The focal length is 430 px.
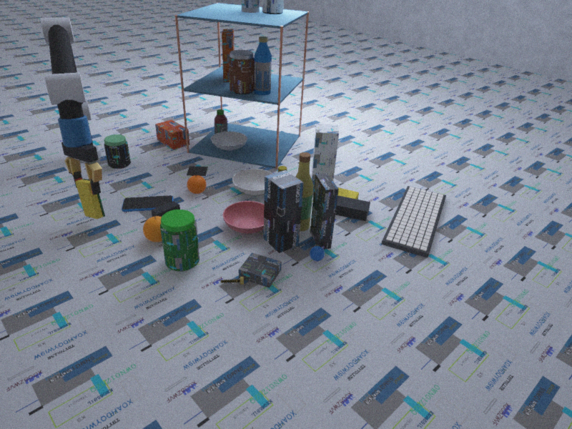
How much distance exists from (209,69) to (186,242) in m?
1.856

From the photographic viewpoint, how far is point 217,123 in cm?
170.2

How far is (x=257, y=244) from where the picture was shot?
3.893 ft

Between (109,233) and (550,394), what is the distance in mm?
1109

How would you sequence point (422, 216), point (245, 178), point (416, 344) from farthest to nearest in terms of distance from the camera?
point (245, 178), point (422, 216), point (416, 344)

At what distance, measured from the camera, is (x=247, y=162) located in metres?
1.589

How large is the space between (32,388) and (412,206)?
42.91 inches

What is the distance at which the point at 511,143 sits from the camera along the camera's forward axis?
1.865 m

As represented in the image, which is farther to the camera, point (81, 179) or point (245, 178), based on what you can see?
point (245, 178)

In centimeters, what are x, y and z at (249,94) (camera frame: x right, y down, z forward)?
(-12.8, -42.0, 149.5)

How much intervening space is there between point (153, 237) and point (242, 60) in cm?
67.2

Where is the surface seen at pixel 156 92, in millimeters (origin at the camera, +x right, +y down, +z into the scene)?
(-666, -629, 2212)

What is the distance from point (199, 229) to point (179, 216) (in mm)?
196

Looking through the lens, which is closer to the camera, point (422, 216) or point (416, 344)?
point (416, 344)

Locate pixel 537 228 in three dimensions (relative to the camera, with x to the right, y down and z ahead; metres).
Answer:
(0.771, 0.043, 1.316)

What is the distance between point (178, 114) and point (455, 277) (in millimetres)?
1418

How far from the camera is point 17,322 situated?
0.920m

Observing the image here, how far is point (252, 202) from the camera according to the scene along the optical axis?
1292mm

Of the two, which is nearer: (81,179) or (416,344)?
(416,344)

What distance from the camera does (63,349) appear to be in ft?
2.847

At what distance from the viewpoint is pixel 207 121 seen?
191.9cm

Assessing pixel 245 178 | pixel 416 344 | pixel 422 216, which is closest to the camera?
pixel 416 344

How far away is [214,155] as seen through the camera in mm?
1617
